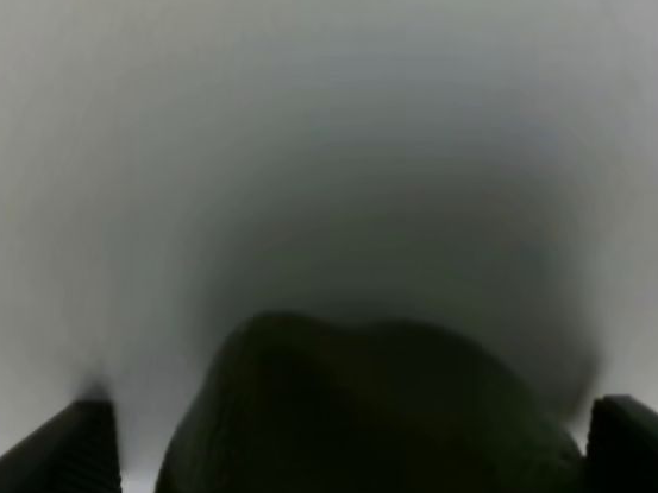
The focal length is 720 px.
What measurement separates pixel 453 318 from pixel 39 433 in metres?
0.065

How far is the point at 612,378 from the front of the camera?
12.8 centimetres

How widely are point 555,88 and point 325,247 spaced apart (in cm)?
3.9

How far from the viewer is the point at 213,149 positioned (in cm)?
9.7

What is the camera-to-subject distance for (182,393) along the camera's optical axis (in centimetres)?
12.1

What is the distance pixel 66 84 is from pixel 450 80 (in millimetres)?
49

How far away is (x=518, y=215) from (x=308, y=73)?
3.8 centimetres

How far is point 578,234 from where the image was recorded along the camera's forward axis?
110 millimetres

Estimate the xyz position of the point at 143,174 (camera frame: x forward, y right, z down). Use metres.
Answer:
(0.099, -0.025, -0.010)

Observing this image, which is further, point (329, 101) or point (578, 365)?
point (578, 365)

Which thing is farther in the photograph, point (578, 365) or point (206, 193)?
point (578, 365)

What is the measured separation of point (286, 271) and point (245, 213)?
12mm

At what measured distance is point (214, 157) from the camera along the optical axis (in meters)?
0.097

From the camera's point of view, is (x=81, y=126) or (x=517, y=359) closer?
(x=81, y=126)

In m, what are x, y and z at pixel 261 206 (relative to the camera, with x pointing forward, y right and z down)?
(0.102, -0.010, -0.006)

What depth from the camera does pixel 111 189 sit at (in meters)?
0.100

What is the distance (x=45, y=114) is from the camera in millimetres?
93

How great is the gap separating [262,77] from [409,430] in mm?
48

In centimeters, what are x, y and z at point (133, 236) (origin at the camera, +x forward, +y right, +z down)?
(10.4, -2.8, -0.1)

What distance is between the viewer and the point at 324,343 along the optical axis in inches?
4.18

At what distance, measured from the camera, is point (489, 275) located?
0.113 m
